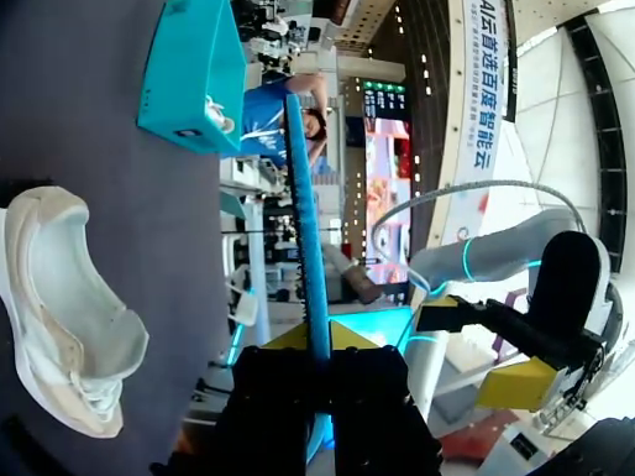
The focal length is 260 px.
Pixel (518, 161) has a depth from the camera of 4.40 meters.
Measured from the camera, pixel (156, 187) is 0.47 meters away.
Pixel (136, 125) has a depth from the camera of 0.35 meters.
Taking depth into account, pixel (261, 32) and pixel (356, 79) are 3.43 meters apart.
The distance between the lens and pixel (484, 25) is 3.36 meters.
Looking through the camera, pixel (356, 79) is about 6.44 meters away.
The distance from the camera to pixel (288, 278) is 5.45 meters.
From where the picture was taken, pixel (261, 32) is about 3.90 meters away.
